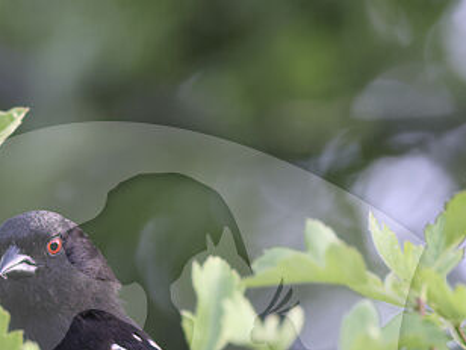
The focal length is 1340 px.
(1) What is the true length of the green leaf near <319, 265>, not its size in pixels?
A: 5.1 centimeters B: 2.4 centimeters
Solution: A
